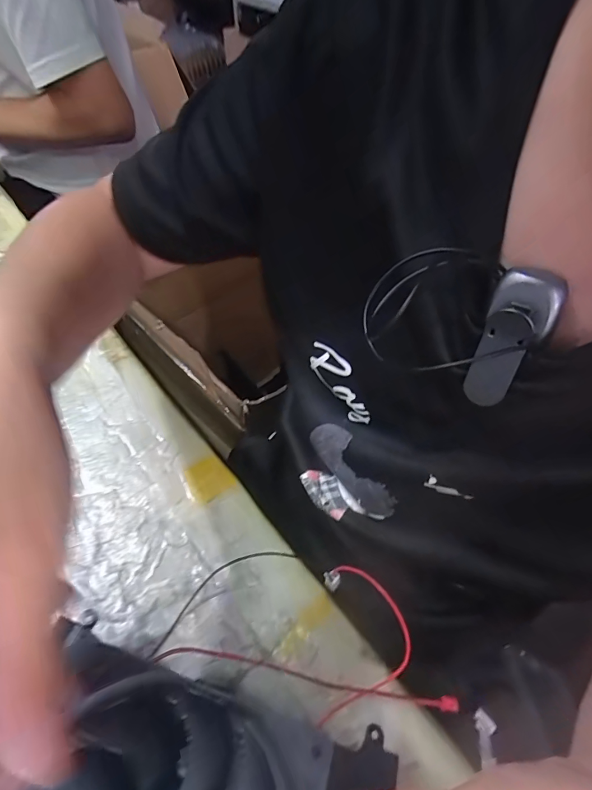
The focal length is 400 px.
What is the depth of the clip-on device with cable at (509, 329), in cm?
16.1
